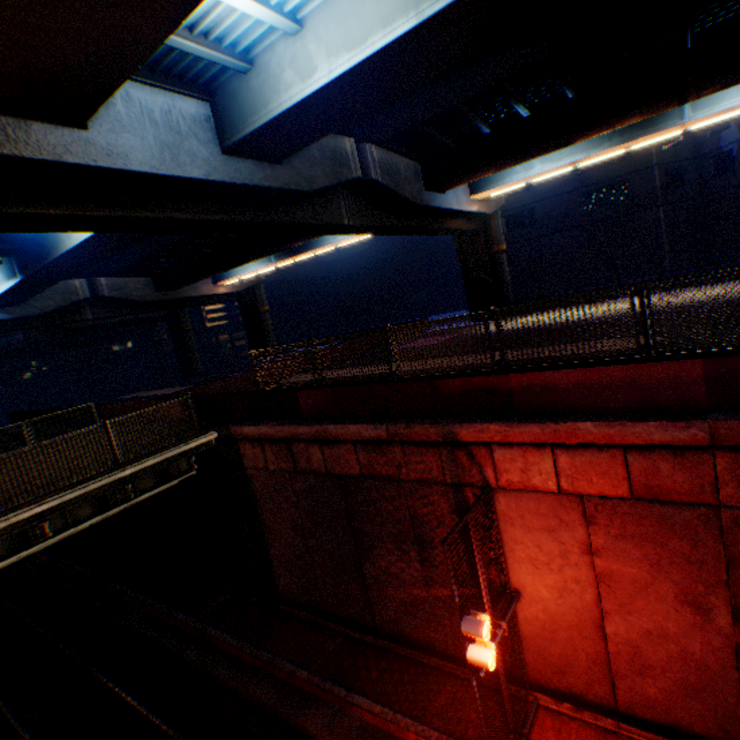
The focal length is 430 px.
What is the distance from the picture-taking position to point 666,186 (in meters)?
32.1

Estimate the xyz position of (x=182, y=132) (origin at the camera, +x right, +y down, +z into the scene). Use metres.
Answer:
(-4.68, -5.97, 10.99)

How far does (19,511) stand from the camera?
10.3 m

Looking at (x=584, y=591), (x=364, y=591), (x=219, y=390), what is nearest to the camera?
(x=584, y=591)

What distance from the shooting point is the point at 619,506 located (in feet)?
24.2

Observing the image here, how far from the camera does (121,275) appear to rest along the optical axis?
3478 centimetres

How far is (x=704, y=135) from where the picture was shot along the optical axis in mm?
30547

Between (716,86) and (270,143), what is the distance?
15480 millimetres

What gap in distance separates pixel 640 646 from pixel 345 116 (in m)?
13.4

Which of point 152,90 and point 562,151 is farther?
point 562,151

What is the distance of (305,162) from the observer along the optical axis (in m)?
14.3

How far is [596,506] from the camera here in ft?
25.0

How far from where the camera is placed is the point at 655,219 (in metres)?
31.9

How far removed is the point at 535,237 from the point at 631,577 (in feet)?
115

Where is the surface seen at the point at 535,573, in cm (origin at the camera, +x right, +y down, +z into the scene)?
(341, 416, 874)

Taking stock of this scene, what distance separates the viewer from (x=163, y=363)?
238 feet

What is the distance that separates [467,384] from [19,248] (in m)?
23.4

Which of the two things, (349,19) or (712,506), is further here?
(349,19)

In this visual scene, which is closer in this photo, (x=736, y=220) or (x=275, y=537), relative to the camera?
(x=275, y=537)

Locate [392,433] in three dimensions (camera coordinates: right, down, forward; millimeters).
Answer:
(546, 1432, 9803)

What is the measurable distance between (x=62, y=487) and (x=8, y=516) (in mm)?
1152

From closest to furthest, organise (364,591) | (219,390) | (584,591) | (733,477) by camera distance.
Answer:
(733,477) → (584,591) → (364,591) → (219,390)

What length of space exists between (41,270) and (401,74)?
20.2 meters
